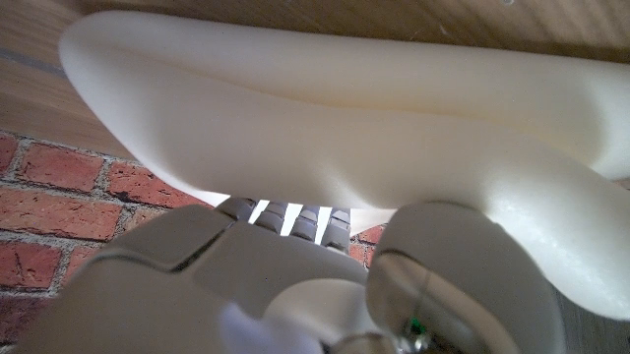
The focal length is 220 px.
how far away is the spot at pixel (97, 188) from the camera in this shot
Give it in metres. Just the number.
0.370
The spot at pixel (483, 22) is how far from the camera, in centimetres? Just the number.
9.4
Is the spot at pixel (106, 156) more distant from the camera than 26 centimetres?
Yes.
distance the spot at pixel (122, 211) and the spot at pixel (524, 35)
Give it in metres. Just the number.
0.529
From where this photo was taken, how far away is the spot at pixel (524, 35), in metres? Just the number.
0.098
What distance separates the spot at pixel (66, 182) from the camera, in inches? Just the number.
13.9
